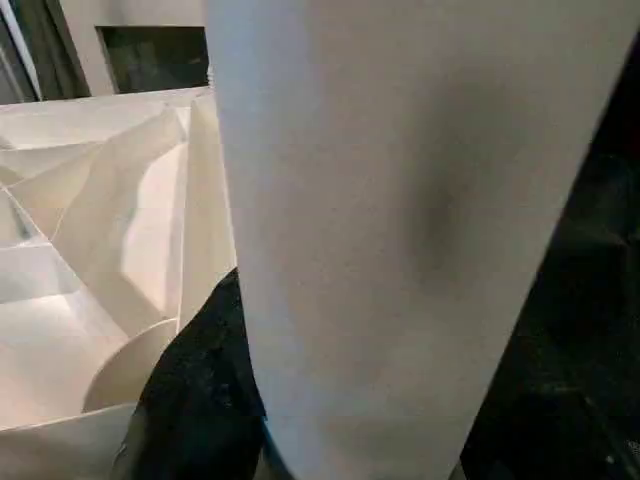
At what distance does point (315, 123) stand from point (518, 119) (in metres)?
0.023

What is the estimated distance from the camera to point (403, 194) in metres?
0.048

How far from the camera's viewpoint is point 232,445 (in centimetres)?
6.6

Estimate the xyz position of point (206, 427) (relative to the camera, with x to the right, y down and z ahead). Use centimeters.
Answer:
(-1.8, 2.9, 6.1)

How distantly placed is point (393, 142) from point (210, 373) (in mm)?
46

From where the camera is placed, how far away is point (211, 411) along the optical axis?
0.205ft

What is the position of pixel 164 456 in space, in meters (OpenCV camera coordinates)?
(-0.022, 0.030, 0.055)

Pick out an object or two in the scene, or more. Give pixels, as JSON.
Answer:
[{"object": "tube", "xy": [400, 200]}]

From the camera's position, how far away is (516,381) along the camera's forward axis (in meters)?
0.064

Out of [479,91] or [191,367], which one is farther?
[191,367]

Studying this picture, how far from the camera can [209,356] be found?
0.065m

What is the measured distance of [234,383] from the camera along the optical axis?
6.7 cm

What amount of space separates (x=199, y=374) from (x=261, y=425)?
1.8cm

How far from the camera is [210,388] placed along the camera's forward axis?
0.208 ft

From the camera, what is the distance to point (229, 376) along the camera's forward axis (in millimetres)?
67

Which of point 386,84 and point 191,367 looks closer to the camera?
point 386,84
